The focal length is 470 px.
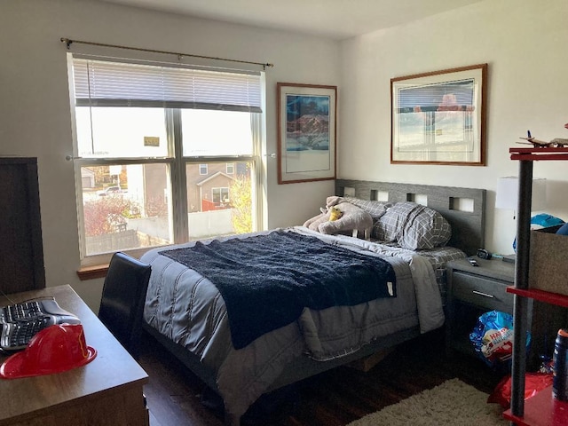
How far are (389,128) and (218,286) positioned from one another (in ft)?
7.73

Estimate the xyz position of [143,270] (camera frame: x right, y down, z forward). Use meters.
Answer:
(-0.59, 0.24, 2.00)

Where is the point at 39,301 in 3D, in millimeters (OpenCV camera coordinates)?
(-988, 357, 1911)

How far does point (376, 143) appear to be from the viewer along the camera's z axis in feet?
14.1

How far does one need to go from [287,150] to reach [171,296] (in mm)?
2020

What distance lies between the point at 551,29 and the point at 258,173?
8.09 ft

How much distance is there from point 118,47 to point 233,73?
0.97 metres

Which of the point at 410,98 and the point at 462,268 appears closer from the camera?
the point at 462,268

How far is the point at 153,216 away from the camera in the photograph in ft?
12.4

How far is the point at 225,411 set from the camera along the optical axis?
232 centimetres

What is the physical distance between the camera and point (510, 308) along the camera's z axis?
2801 mm

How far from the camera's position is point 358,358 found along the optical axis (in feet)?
9.51

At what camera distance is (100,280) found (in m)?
3.49

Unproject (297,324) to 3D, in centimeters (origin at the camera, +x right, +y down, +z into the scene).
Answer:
(7, 59, 252)

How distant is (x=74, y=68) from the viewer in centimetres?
329

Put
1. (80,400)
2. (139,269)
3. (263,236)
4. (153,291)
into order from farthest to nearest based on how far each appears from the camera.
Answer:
(263,236), (153,291), (139,269), (80,400)

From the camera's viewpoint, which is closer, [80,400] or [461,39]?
[80,400]

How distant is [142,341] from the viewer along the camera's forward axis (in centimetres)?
341

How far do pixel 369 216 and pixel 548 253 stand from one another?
2.53 m

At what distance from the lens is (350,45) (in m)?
4.48

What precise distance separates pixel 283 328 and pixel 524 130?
2138mm

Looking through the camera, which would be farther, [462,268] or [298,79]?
[298,79]

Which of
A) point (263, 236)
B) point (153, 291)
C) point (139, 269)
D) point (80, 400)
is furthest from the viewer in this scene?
point (263, 236)
